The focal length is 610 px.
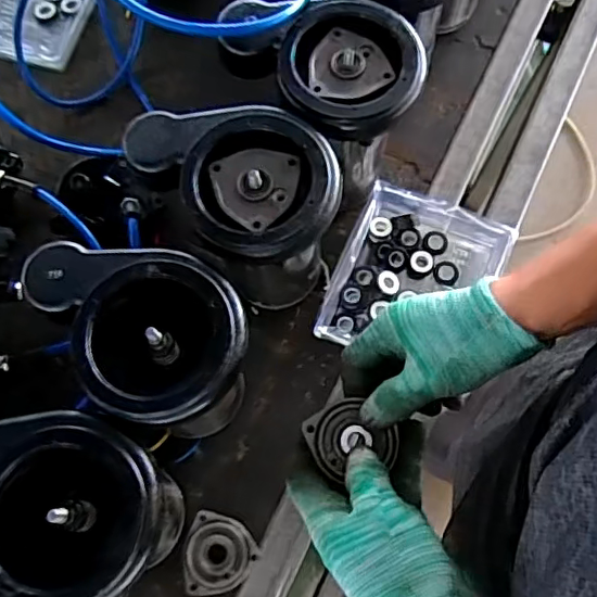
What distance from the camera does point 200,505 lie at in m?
0.545

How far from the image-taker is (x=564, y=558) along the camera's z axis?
308mm

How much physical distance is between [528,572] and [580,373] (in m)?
0.133

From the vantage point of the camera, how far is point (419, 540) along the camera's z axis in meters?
0.352

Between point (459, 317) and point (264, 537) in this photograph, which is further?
point (264, 537)

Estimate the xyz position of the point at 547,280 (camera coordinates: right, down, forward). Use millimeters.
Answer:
(155, -11, 381)

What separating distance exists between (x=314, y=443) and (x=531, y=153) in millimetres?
420

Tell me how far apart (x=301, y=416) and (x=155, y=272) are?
0.734 feet

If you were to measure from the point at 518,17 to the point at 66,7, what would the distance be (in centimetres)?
52.3

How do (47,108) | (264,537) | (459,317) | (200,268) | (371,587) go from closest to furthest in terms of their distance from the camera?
(371,587) < (459,317) < (200,268) < (264,537) < (47,108)

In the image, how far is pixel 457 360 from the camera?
38.7 centimetres

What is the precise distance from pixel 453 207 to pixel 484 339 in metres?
0.247

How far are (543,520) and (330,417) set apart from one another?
157 millimetres

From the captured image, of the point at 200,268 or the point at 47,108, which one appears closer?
the point at 200,268

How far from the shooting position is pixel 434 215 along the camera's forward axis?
24.12 inches

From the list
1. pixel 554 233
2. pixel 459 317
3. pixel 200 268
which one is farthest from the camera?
pixel 554 233

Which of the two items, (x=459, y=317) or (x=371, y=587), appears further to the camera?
(x=459, y=317)

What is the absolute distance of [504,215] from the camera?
0.632 metres

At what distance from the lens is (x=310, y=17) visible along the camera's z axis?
1.594 ft

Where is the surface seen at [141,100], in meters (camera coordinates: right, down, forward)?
(-0.177, -0.223, 0.688)

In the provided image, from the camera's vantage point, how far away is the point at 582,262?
37.8 cm

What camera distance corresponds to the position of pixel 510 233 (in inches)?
23.55

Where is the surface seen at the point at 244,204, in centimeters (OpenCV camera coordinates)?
(-4.0, -6.9, 45.1)
